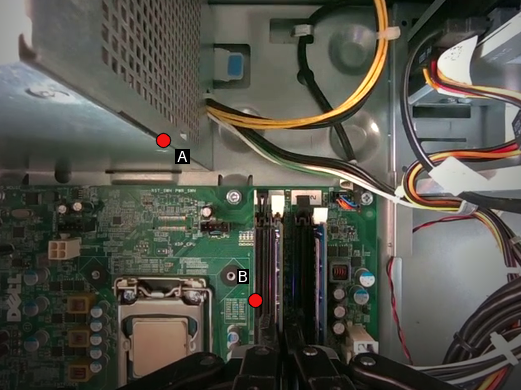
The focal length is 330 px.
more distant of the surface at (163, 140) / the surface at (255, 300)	the surface at (255, 300)
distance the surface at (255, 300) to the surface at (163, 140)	10.1 cm
